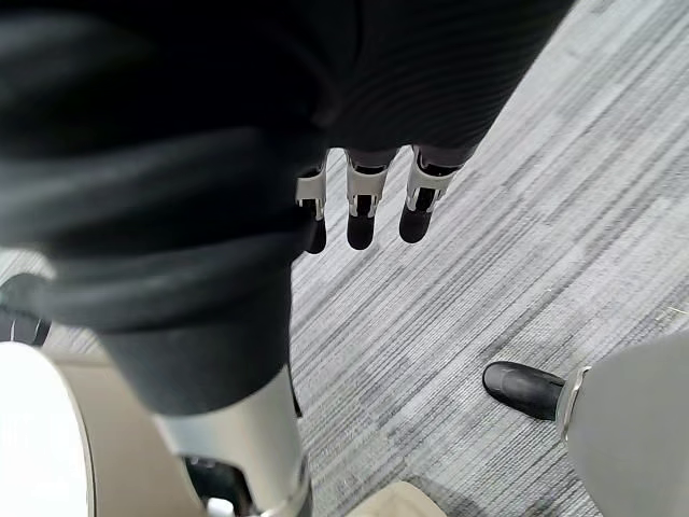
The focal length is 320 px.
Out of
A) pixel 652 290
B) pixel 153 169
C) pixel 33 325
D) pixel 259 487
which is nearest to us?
pixel 153 169

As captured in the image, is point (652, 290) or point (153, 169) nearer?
point (153, 169)

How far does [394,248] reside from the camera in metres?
0.654

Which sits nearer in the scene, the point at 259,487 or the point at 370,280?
the point at 259,487

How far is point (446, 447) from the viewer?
0.534 metres

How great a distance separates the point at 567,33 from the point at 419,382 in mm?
759

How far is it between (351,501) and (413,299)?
1.191 feet

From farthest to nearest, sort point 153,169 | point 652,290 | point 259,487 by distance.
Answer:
point 652,290
point 259,487
point 153,169

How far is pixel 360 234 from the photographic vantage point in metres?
0.180

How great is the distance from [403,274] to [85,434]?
558 mm

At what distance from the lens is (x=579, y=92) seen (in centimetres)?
61.4

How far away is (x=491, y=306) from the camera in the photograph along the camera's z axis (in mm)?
569

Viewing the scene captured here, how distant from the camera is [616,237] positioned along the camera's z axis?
0.535 metres

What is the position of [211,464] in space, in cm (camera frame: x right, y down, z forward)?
(-2.3, 3.6, 6.2)

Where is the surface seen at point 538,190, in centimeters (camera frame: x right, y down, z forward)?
(37.0, -14.9, 59.2)

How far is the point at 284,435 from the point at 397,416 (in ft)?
1.836

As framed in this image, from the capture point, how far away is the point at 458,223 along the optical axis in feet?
2.046

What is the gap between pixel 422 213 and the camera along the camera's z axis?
6.32 inches

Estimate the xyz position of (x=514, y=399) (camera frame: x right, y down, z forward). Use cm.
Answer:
(27.6, 19.6, 50.3)

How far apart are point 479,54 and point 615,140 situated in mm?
722

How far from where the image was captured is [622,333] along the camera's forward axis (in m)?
0.499

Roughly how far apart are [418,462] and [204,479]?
576 mm

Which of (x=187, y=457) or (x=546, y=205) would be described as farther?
(x=546, y=205)
